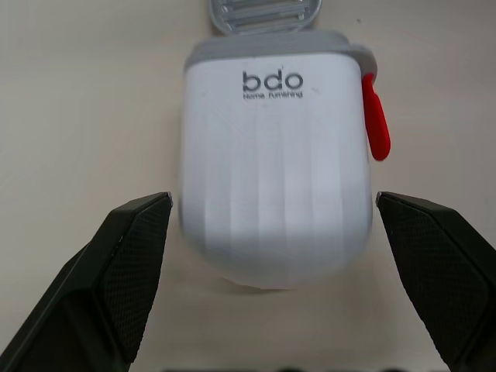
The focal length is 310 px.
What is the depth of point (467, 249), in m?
0.062
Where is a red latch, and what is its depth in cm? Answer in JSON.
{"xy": [380, 139], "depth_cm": 10.6}
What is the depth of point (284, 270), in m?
0.086
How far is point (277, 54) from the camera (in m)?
0.101
